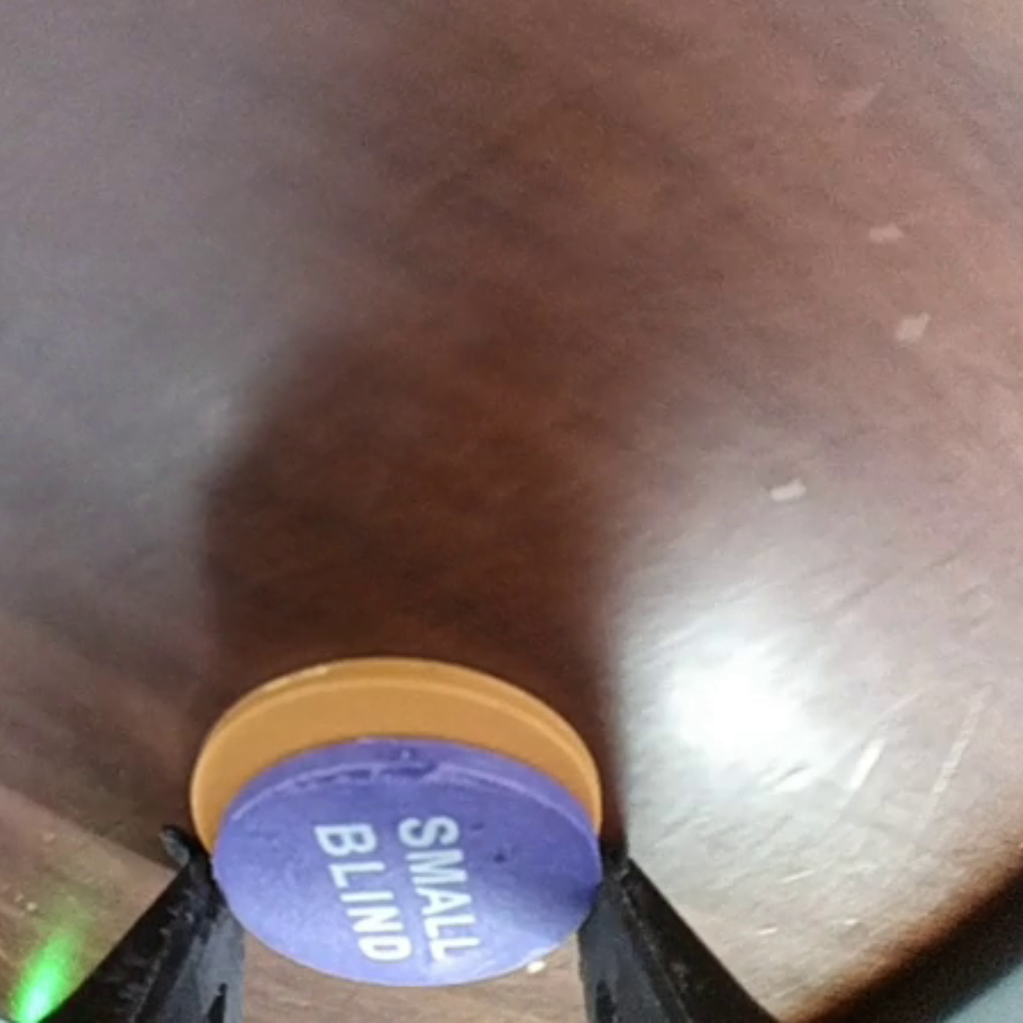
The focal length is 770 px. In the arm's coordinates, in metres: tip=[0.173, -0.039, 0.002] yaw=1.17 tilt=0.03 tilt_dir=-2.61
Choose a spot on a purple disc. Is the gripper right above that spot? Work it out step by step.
Purple disc: pixel (393, 862)
Going straight down, the gripper lands at: (414, 889)
Offset right in the image ≈ -0.002 m
Offset up in the image ≈ 0.020 m
Image right, in the arm's axes = (cos(yaw), sin(yaw)) = (cos(1.17), sin(1.17)) = (0.390, 0.921)
Image up, in the arm's axes = (-sin(yaw), cos(yaw)) = (-0.921, 0.390)
Move = offset right × image right + offset up × image up = -0.002 × (0.390, 0.921) + 0.020 × (-0.921, 0.390) = (-0.019, 0.006) m
Goal = tip + move = (0.173, -0.039) + (-0.019, 0.006) = (0.154, -0.033) m
Length of the move = √((-0.019)² + 0.006²) = 0.01992 m
Lined up (within 0.02 m)? 0.01992 < 0.02, so yes
